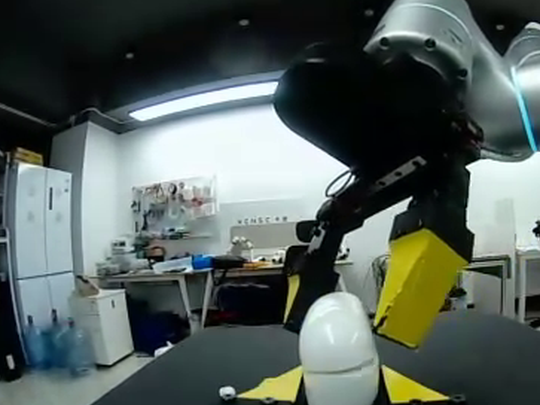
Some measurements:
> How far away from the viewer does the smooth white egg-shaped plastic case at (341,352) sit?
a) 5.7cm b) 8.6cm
b) 8.6cm
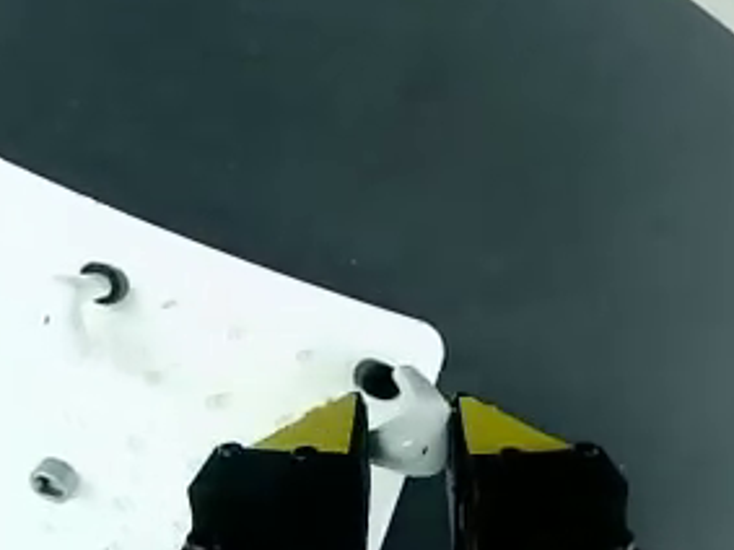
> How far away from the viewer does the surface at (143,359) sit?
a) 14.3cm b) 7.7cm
a) 14.3cm
